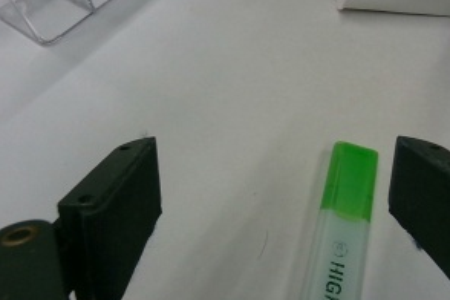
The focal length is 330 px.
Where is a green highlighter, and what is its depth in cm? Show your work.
Pixel: (342, 225)
Edges: (316, 228), (367, 235)
Apparent size = √((367 - 316)² + (235 - 228)²) = 51 px
Actual size ≈ 2.3 cm
Distance = focal length · actual size / apparent size = 330 · 2.3 / 51 = 14.9 cm
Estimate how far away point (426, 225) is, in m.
0.084
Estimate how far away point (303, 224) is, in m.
0.166
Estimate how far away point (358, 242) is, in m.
0.149
